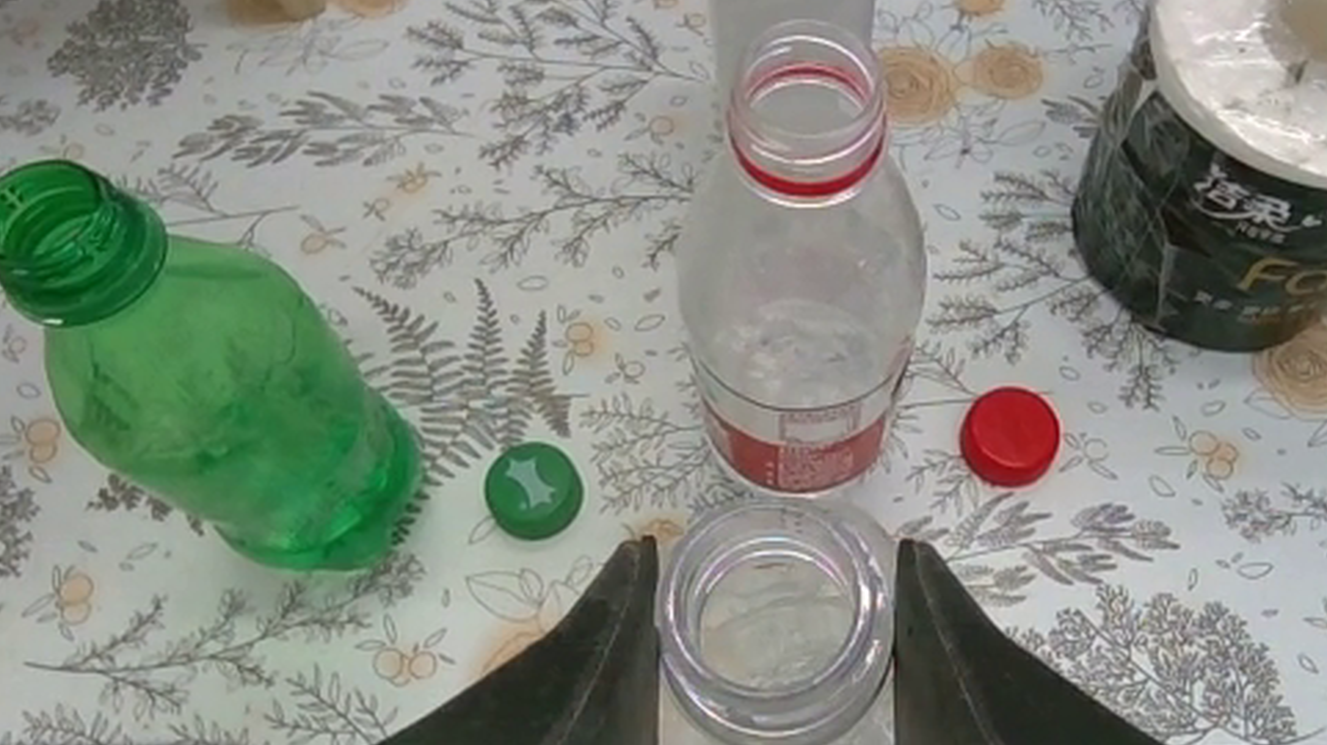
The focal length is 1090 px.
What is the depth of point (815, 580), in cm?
13.7
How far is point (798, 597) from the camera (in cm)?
13.7
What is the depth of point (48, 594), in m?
0.338
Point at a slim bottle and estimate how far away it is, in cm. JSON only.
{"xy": [202, 379], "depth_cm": 23.8}
